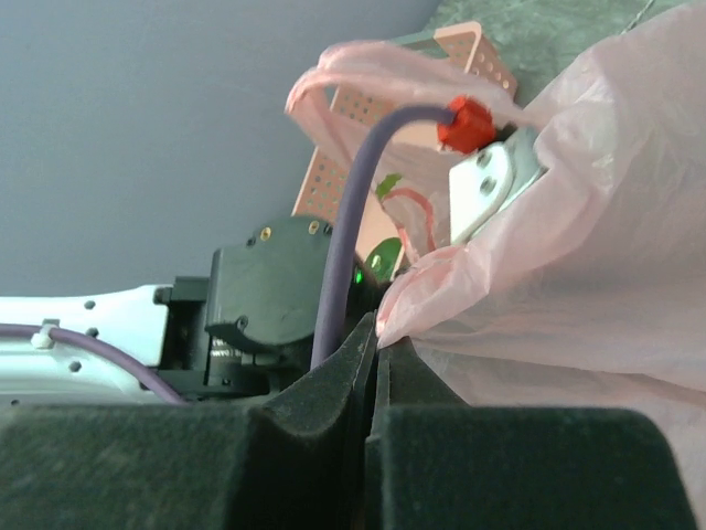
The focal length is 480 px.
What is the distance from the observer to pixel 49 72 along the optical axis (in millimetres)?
552

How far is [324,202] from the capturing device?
0.586 metres

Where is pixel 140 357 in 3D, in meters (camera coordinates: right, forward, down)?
(-0.106, 0.252, 0.046)

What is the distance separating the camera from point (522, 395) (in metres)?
0.188

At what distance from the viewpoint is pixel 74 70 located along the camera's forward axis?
0.559 meters

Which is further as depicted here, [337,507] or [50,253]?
[50,253]

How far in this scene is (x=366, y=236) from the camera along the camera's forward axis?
589 mm

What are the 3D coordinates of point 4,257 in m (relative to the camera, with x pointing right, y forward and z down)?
(-0.448, 0.662, -0.009)

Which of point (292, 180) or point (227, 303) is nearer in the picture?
point (227, 303)

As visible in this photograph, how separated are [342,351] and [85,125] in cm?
61.1

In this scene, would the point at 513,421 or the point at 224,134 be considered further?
the point at 224,134

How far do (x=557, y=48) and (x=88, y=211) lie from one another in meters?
0.604

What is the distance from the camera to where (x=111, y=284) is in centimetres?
74.4

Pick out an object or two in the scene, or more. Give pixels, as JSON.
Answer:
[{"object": "plastic bag", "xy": [631, 222]}]

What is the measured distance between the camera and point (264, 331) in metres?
0.189

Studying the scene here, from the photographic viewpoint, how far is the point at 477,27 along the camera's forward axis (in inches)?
16.73

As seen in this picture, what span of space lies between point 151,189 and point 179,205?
4.3 cm

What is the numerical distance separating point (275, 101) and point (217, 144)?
0.097 m
